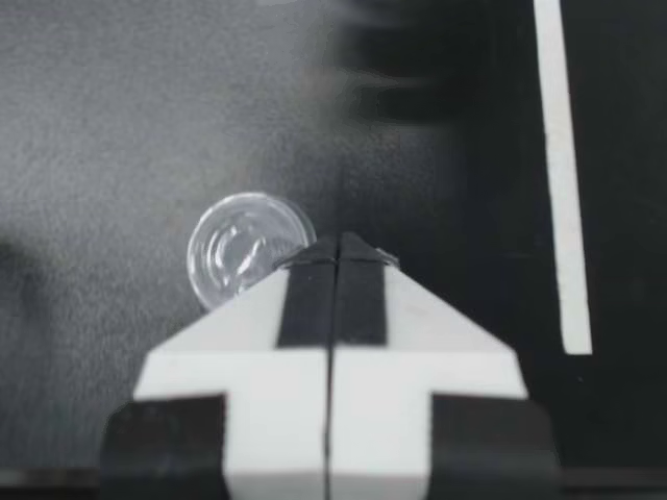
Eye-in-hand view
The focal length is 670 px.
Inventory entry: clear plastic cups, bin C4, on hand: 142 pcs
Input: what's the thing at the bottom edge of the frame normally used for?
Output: Gripping and picking up objects
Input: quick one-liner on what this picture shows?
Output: A closed robot gripper over a dark surface, next to a clear round plastic item and a long white strip.
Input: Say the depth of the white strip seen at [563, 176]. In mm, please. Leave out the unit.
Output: 242
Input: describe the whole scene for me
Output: A white and black gripper with its jaws closed points into the frame from the bottom, over a dark surface. A clear, round, cup-like plastic item sits just left of the jaw tips, and a white strip runs down the right side. There is a blurry dark shape near the top.
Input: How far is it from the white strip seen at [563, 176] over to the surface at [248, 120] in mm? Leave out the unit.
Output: 124
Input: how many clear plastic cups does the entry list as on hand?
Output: The entry lists 142 pcs on hand.
